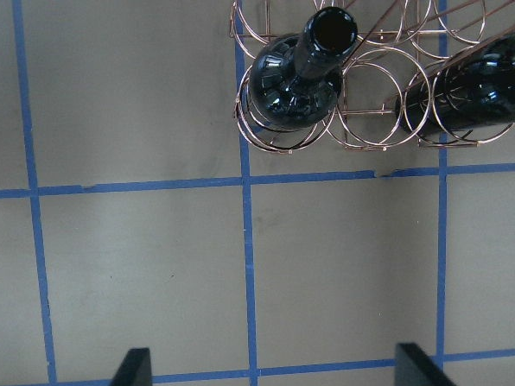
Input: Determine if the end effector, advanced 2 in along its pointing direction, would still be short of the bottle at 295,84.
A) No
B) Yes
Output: B
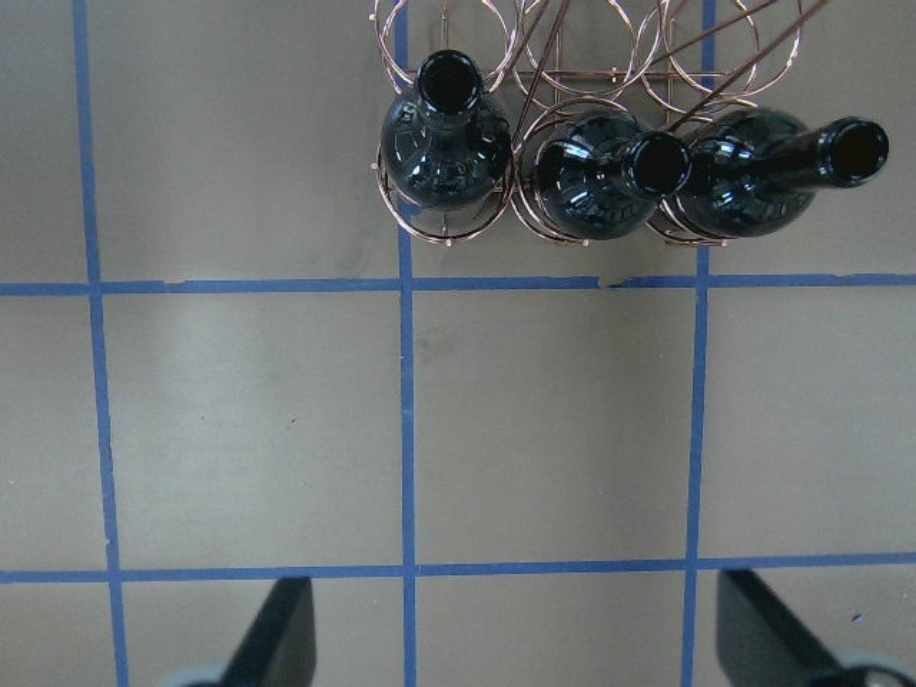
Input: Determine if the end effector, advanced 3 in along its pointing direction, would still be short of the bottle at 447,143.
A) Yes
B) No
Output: A
